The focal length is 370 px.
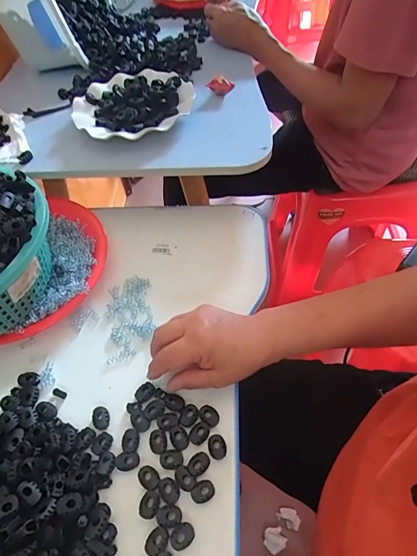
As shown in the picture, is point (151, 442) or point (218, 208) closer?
point (151, 442)

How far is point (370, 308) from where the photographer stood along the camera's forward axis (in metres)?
0.369

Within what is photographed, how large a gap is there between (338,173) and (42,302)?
600mm

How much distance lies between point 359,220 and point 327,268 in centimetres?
50.3

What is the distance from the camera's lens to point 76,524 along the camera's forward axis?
0.312m

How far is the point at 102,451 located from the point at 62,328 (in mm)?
160

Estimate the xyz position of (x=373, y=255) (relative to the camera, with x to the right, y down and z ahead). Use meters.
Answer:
(0.339, -0.047, 0.761)

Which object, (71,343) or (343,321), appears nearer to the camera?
(343,321)

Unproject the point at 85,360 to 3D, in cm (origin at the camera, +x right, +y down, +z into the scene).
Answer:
(-14.1, 9.5, 42.3)

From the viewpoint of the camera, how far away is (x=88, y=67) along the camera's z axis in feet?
2.296

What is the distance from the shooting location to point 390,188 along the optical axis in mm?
814

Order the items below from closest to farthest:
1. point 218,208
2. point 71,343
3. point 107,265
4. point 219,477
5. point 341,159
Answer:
point 219,477, point 71,343, point 107,265, point 218,208, point 341,159

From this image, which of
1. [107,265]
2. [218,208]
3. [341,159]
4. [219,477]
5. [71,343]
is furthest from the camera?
[341,159]

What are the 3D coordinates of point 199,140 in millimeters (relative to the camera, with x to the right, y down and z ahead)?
(-14, -217, 584)

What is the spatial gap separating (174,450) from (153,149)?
40.8 cm

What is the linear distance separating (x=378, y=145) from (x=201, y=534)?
680 millimetres

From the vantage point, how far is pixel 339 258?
52.28 inches

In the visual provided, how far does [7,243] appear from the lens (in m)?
0.361

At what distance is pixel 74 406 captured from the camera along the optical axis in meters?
0.393

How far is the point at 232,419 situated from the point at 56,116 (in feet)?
1.796

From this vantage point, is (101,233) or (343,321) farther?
(101,233)

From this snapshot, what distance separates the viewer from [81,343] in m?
0.437

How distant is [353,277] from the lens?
2.590 ft
